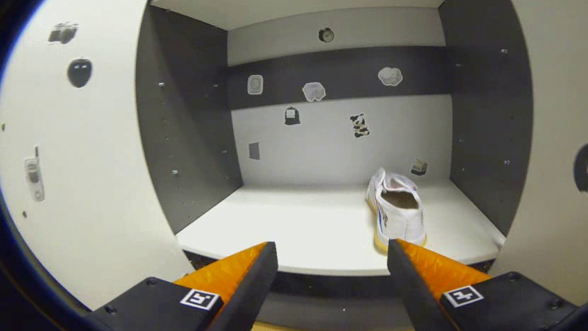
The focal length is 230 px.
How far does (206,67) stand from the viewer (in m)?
0.397

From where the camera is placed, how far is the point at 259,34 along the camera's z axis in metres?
0.427

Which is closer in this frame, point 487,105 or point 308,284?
point 487,105

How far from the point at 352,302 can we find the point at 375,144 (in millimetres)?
367

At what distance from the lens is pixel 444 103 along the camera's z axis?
37.1cm

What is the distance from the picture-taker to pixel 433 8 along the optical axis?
0.299 m

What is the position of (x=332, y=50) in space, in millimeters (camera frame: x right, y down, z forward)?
(72, -264, 401)

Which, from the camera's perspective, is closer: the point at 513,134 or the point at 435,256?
the point at 435,256

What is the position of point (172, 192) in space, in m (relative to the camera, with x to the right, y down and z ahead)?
(-0.198, 0.053, 0.327)

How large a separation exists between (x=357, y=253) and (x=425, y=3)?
0.530 m

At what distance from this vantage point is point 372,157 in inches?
17.87

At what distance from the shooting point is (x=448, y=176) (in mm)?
417

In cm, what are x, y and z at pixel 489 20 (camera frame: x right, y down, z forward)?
(24.9, -21.2, 14.8)

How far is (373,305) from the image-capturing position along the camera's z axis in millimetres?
324

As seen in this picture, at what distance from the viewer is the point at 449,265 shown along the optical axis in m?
0.086

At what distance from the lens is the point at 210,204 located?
426 mm

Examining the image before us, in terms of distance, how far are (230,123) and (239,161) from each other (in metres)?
0.106

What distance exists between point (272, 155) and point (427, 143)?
1.127ft

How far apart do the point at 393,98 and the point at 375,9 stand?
230 mm

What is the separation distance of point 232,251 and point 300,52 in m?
0.436

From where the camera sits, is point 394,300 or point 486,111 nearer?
point 486,111

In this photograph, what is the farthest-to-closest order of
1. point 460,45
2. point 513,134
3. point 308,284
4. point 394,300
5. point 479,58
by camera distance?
1. point 308,284
2. point 394,300
3. point 460,45
4. point 479,58
5. point 513,134

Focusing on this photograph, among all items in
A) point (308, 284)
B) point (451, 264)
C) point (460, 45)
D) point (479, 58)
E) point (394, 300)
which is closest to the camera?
point (451, 264)
